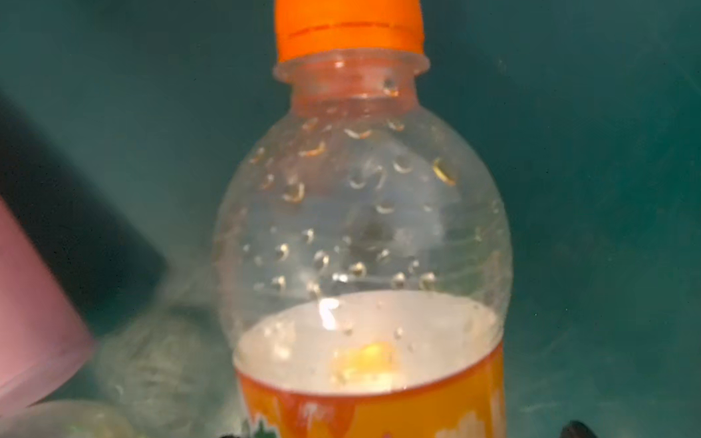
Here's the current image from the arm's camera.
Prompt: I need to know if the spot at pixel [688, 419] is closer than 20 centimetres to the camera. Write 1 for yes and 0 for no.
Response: 1

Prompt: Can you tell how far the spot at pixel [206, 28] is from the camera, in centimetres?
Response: 12.4 centimetres

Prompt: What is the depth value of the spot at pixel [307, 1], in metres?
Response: 0.088 metres

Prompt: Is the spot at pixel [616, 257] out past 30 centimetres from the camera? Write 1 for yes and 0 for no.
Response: 0

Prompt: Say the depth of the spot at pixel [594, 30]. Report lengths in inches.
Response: 4.9 inches

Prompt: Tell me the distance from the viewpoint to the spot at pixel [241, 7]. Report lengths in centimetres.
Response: 12.3 centimetres

